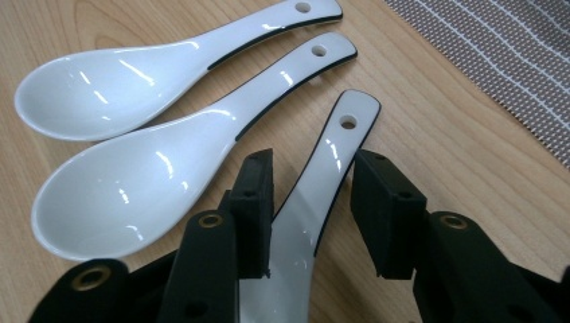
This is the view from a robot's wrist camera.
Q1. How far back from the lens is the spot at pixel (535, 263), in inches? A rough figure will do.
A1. 4 in

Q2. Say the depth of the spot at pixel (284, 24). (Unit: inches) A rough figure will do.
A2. 5 in

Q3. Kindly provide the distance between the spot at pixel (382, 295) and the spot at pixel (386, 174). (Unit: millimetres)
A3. 48 mm

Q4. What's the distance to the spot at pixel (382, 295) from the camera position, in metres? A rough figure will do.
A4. 0.10 m

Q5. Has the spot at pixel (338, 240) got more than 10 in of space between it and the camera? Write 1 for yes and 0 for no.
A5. 0

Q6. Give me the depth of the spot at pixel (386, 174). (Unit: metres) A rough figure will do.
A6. 0.08 m

